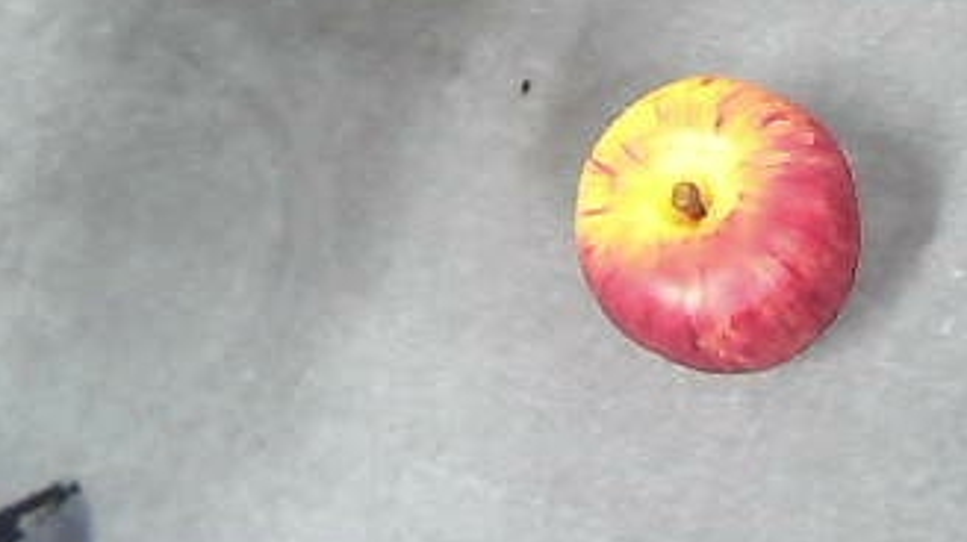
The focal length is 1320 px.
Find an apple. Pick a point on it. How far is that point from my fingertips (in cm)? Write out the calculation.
Where the fingertips would meet: pixel (576, 520), depth ≈ 13.4 cm
Apple: pixel (720, 219), depth ≈ 31.3 cm
Ahead = object depth - fingertip depth = 31.3 - 13.4 = 17.9 cm
Right of the fingertips ≈ 3.4 cm
Down from the fingertips ≈ -3.6 cm
Total distance = sqrt(ahead^2 + right^2 + down^2) = sqrt(17.9^2 + 3.4^2 + (-3.6)^2) = 18.6 cm
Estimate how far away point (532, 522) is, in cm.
36.0
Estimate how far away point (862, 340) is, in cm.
35.6
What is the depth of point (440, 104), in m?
0.412
